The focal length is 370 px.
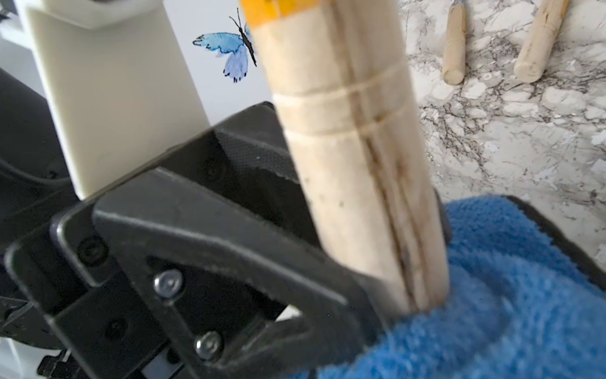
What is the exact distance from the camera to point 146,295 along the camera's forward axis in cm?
9.8

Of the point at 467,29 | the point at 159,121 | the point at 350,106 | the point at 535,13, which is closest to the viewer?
the point at 350,106

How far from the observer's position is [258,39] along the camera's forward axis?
0.05m

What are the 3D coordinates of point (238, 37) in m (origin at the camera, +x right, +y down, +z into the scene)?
(-0.102, -0.230, 0.594)

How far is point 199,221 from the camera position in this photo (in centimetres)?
8.3

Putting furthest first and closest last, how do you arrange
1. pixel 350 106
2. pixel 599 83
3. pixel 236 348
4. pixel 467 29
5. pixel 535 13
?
pixel 467 29 → pixel 535 13 → pixel 599 83 → pixel 236 348 → pixel 350 106

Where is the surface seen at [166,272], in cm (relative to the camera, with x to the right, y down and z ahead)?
(-3.2, 1.8, 9.3)

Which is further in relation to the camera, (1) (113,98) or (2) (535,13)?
(2) (535,13)

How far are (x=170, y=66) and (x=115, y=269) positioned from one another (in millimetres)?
57

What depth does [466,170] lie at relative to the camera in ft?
1.02

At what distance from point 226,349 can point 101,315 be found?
0.108ft

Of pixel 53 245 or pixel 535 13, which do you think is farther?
pixel 535 13

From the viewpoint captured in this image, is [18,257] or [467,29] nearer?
[18,257]

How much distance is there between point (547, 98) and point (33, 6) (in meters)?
0.33

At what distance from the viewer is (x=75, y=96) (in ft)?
0.34

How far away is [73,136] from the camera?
105 millimetres

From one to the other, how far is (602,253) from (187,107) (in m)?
0.24

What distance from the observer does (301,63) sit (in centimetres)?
4.9

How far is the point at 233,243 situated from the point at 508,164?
27.6cm

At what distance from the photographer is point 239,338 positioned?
0.10m

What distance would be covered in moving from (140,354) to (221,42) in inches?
21.84

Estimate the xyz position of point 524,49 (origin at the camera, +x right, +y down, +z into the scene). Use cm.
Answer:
(19.8, -11.7, 30.3)

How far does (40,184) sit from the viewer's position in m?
0.15
